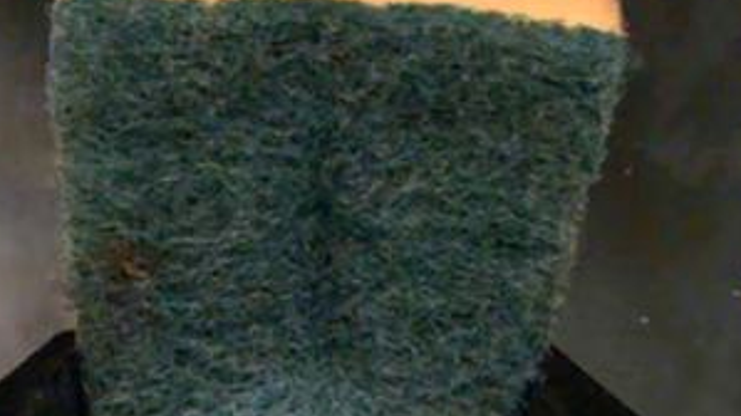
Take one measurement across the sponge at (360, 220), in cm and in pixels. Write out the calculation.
Real span ≈ 5.0 cm
Endpoints: (65, 220), (581, 220)
Apparent span = 581 − 65 = 516 px
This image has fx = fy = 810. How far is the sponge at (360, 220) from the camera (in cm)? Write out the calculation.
Distance = focal length × real span / apparent span = 810 × 5.0 / 516 = 7.8 cm
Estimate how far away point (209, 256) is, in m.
0.079
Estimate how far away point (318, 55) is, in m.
0.073
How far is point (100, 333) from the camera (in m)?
0.081
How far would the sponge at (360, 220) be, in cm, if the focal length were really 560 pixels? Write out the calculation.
Distance = focal length × real span / apparent span = 560 × 5.0 / 516 = 5.4 cm
